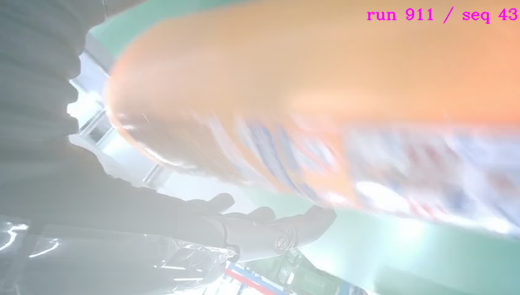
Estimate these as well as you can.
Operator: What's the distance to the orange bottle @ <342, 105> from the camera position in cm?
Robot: It's roughly 7.0 cm from the lens.
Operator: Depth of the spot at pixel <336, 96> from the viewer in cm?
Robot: It's 7.1 cm away.
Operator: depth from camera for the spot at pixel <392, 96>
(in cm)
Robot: The depth is 6.4 cm.
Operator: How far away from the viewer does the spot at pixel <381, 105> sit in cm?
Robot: The camera is 6.5 cm from the spot at pixel <381, 105>.
